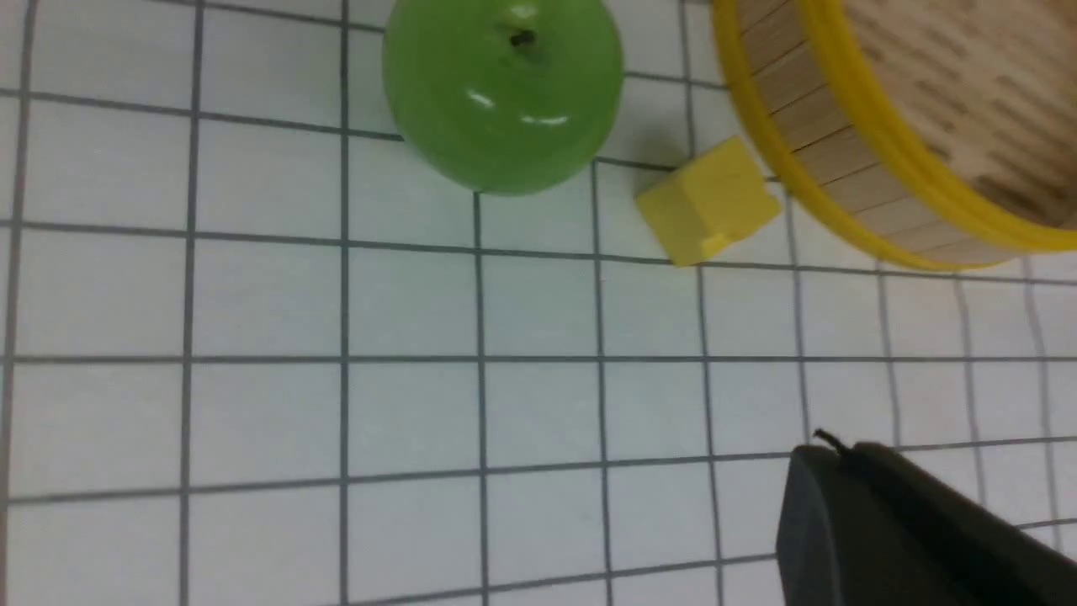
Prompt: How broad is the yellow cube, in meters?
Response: approx. 0.046 m

